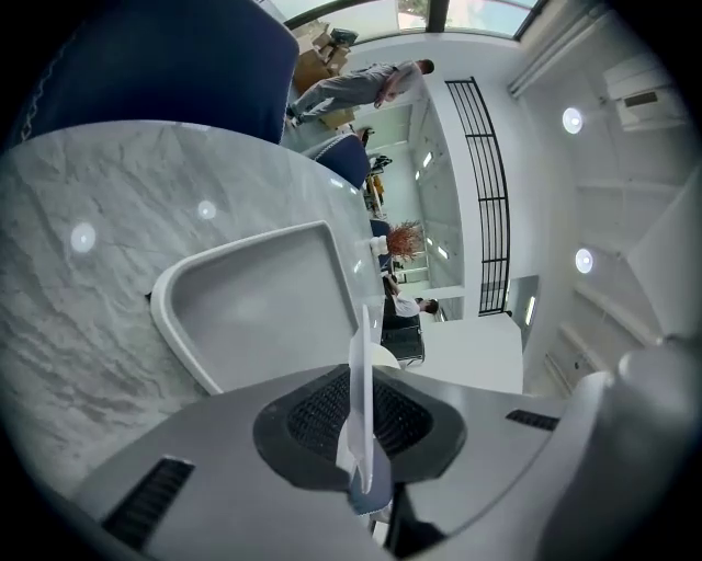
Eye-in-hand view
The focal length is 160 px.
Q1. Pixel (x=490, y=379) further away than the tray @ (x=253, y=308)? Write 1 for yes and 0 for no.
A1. 1

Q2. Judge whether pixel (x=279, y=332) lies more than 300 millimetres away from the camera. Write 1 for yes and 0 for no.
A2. 0

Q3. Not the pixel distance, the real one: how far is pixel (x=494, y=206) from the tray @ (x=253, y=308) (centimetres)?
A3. ~452 centimetres

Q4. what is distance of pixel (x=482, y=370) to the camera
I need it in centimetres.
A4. ~250 centimetres

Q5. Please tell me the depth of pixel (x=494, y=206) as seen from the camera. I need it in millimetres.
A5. ~2852 millimetres

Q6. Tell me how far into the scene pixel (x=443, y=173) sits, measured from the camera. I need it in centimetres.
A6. ~334 centimetres

